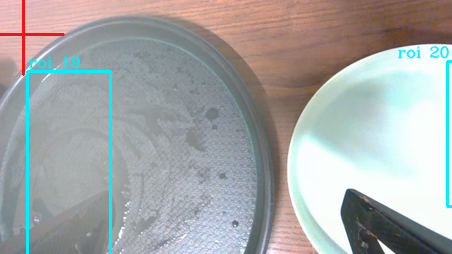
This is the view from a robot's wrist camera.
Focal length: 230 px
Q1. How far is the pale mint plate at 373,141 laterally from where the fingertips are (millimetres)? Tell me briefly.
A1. Something like 123 mm to the right.

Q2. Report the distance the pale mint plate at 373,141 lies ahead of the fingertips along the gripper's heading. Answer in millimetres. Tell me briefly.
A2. Looks like 94 mm.

